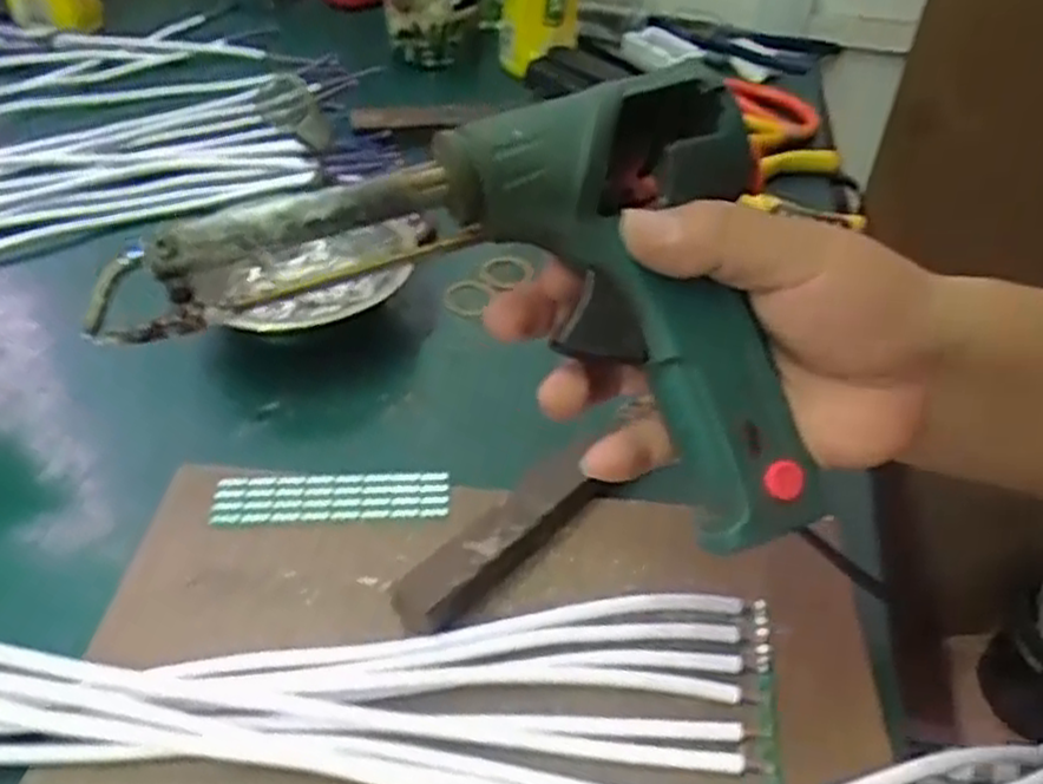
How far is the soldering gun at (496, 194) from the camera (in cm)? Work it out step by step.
Endpoints: (146, 264), (741, 116)
Physical size ≈ 18.6 cm
Size in pixels = √((741 - 146)² + (264 - 116)²) = 613 px
Focal length ≈ 860 px
Depth = focal length × physical size / size in pixels = 860 × 18.6 / 613 = 26.1 cm
